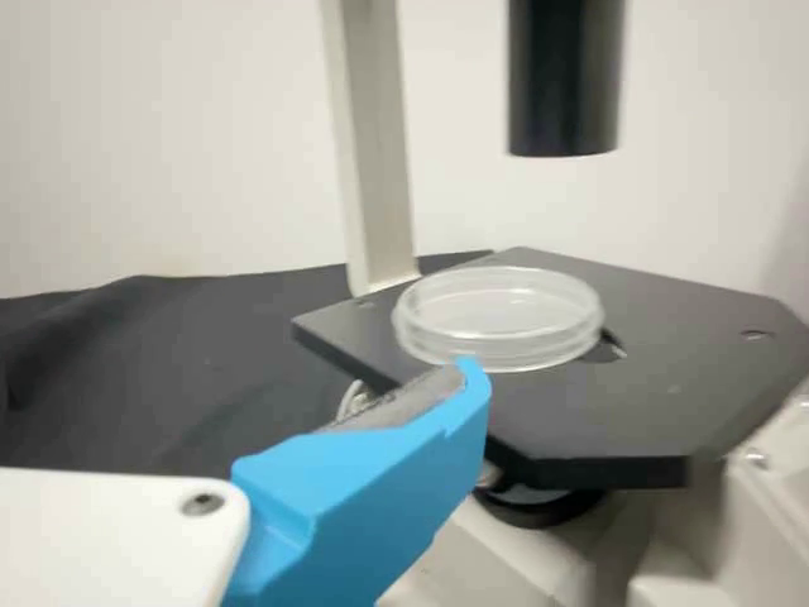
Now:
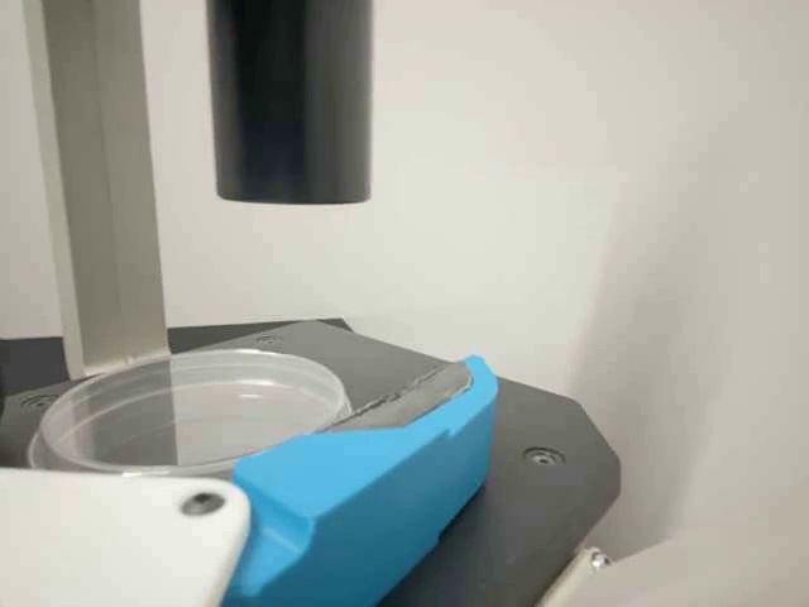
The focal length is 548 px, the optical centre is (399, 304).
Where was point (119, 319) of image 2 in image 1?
[388, 253]
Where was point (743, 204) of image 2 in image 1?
out of view
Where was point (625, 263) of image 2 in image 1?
[802, 223]
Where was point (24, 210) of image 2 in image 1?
[231, 194]
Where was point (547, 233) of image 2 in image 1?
[722, 198]
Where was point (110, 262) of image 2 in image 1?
[385, 210]
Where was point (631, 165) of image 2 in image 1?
out of view
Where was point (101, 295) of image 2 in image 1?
[379, 234]
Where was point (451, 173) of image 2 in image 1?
[625, 148]
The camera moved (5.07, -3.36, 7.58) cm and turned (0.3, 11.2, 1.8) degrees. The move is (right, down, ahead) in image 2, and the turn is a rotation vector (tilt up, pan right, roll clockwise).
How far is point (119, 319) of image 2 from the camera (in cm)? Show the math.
In image 1: (388, 253)
Lens distortion: small
Without the rotation = (388, 253) rotated by (-0.3, -11.2, -1.8) degrees = (277, 257)
Disparity in x = 277 - 119 = 158 px
Pixels from centre = 277 - 399 = -122 px
Depth = (focal length · move right - pixels from centre · move ahead) / disparity = (548 · 5.07 - (-122) · 7.58) / 158 = (2778.36 - (-924.76)) / 158 = 3703.12 / 158 = 23.4 cm
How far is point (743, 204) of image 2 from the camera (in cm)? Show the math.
In image 1: out of view, so can't triangulate
Estimated depth ≈ 28.4 cm
